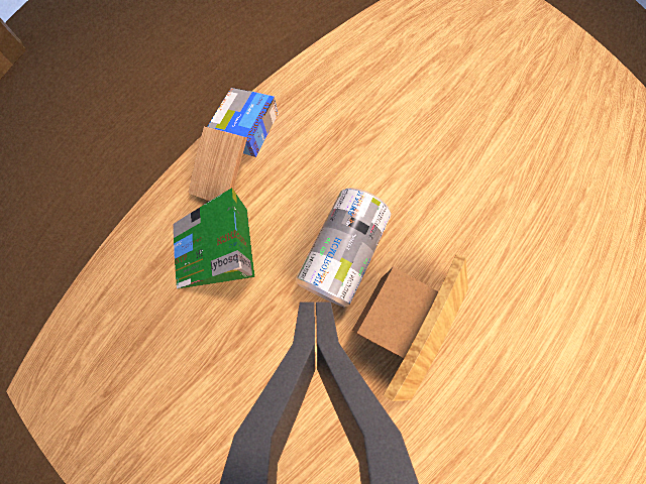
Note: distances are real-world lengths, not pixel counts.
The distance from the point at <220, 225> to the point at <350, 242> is 145 millimeters.
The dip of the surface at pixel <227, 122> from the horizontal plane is 0°.
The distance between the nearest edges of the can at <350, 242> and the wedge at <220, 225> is 55 millimeters.
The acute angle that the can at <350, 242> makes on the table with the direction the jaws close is 63°.
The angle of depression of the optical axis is 76°.
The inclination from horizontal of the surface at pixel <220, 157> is 28°.
